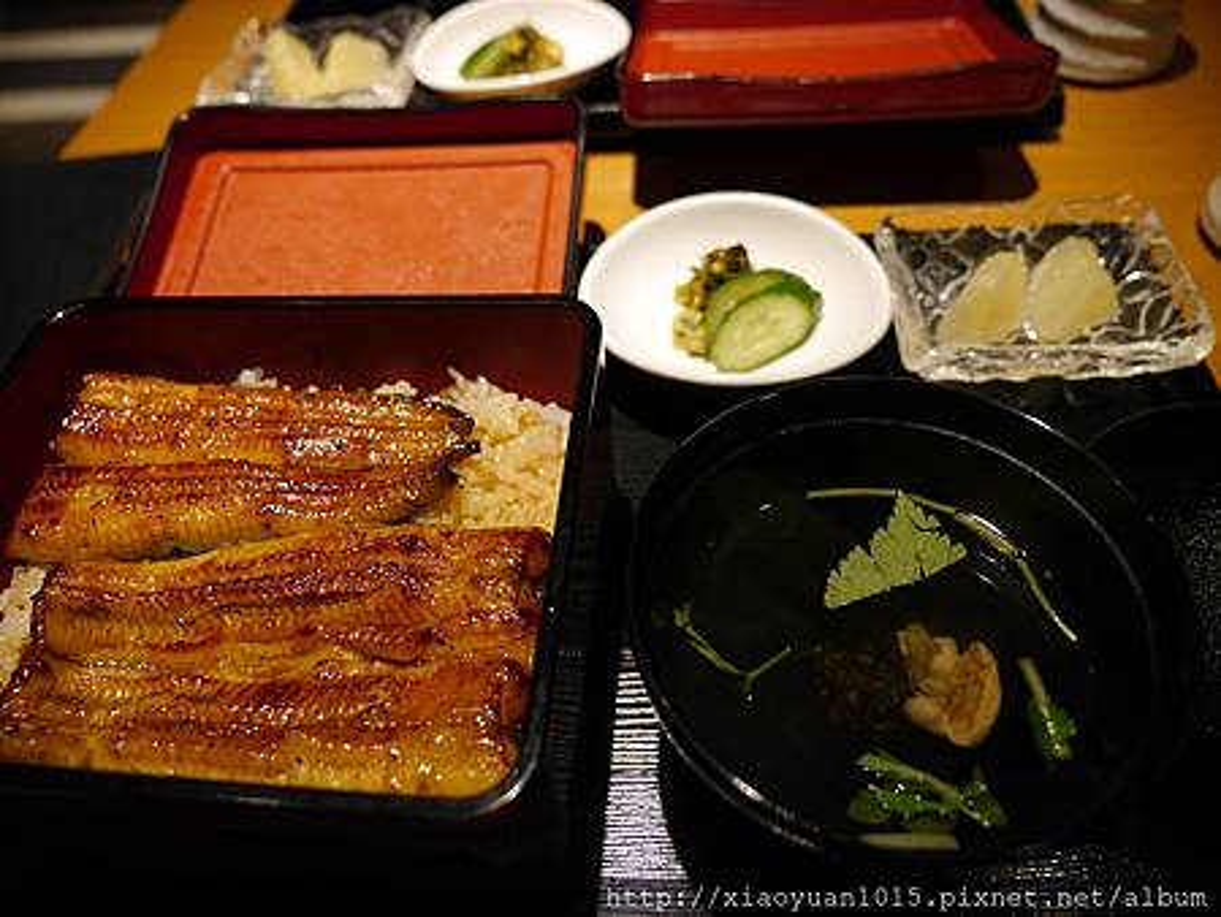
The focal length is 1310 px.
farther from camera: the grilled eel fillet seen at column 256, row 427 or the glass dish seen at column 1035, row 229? The glass dish.
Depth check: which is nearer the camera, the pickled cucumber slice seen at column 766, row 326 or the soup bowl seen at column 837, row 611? The soup bowl.
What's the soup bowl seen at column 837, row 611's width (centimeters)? Approx. 13.1 centimeters.
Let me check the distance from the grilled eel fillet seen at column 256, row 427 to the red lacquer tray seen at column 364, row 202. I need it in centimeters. Approx. 12.7 centimeters.
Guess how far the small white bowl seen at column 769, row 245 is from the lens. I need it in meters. Approx. 0.414 meters.
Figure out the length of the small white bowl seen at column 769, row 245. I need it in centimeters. Approx. 9.5 centimeters.
